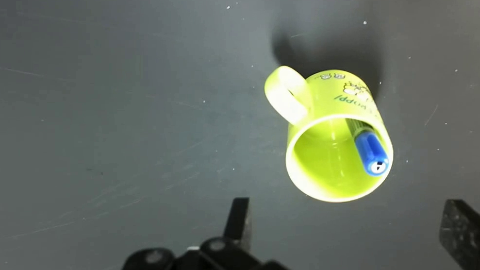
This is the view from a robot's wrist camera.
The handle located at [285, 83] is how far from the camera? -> 11.3 inches.
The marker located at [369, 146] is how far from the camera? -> 9.8 inches.
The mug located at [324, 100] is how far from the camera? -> 11.3 inches.
